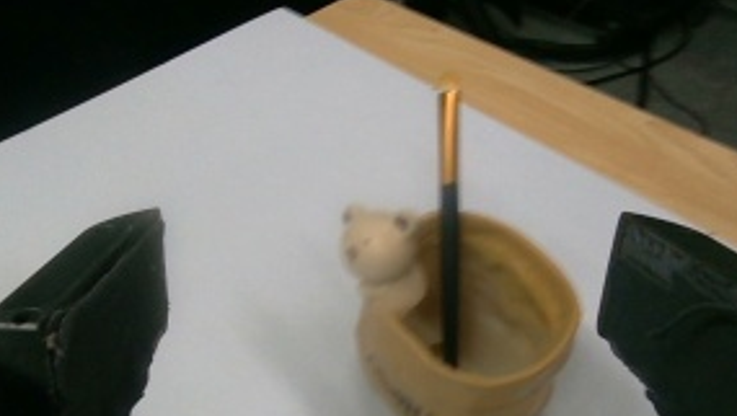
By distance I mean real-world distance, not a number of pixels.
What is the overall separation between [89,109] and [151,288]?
41.2 cm

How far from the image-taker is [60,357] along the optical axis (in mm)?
60

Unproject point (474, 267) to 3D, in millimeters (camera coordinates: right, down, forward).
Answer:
(45, 26, 245)

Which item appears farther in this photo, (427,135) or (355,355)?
(427,135)

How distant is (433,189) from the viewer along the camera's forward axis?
34.7 cm

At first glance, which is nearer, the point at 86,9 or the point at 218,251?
the point at 218,251

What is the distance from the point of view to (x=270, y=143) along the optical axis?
0.391 m

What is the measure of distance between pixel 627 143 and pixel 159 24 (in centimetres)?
93.5

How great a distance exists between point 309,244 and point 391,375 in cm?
12.3

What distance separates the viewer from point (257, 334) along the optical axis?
283 mm

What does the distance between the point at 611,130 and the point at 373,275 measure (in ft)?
0.909

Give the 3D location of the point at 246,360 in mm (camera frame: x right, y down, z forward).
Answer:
(-61, 76, 274)

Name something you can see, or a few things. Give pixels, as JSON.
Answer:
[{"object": "holder cup", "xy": [466, 360]}]

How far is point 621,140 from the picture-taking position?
39.4cm

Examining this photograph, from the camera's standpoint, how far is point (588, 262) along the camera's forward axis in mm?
303

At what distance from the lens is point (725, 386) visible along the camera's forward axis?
0.242 ft

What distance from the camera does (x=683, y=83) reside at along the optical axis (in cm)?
139.9
